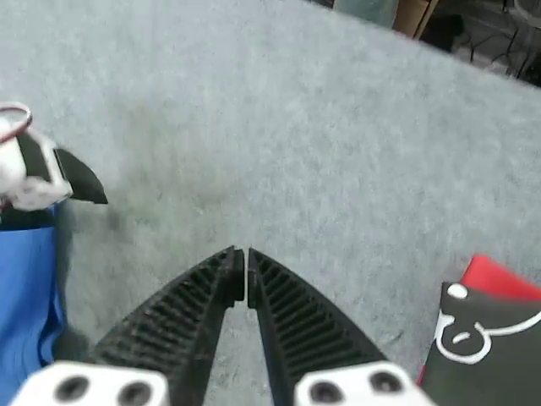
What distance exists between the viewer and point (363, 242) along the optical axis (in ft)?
0.981

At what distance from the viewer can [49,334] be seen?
276 mm

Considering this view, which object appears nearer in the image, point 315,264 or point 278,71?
point 315,264

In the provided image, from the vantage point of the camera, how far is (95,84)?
352mm

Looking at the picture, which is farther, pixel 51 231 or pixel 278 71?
pixel 278 71

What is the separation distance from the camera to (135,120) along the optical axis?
339mm

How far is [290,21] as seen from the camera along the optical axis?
0.366m

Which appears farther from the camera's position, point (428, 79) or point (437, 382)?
point (428, 79)

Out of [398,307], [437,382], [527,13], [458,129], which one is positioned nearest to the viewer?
[437,382]

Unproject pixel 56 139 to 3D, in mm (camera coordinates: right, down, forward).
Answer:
(-183, -51, 336)

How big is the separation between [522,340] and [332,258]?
12.8cm

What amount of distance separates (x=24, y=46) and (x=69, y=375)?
0.394m

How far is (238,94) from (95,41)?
15.0 centimetres

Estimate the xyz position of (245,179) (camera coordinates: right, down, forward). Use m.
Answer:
(-0.017, -0.015, 0.318)

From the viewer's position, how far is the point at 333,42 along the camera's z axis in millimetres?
357

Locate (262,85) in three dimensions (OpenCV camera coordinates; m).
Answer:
(-0.003, -0.101, 0.346)

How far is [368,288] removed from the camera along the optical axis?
0.288 meters

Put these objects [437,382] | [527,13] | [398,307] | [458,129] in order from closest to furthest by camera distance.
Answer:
[437,382]
[398,307]
[458,129]
[527,13]

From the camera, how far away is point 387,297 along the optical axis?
28.6 cm

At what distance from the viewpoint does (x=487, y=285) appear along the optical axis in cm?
27.2

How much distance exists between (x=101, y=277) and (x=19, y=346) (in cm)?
7.0

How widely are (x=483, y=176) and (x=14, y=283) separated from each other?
0.366 meters

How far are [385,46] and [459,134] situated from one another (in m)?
0.105
